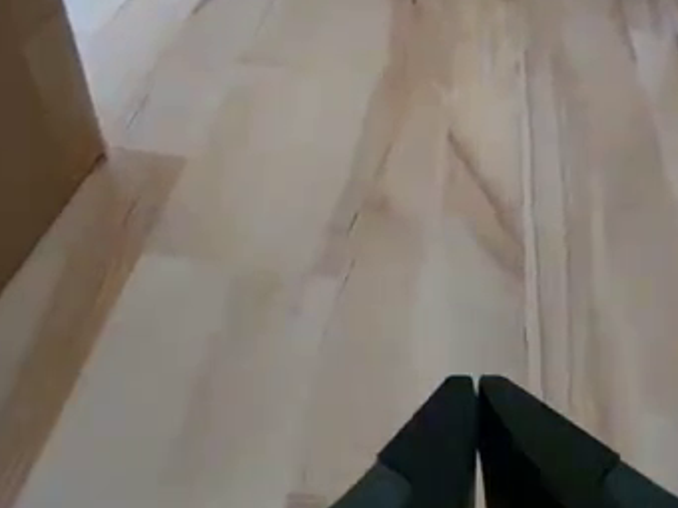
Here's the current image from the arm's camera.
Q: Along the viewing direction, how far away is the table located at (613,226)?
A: It's about 34.7cm away.
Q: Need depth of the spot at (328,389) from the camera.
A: The camera is 26.8cm from the spot at (328,389).
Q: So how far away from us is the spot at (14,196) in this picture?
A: Its depth is about 29.4cm.
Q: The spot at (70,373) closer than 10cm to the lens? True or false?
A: false
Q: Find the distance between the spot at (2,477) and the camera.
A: It's 23.9cm away.
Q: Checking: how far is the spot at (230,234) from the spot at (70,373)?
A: 9.7cm or so.
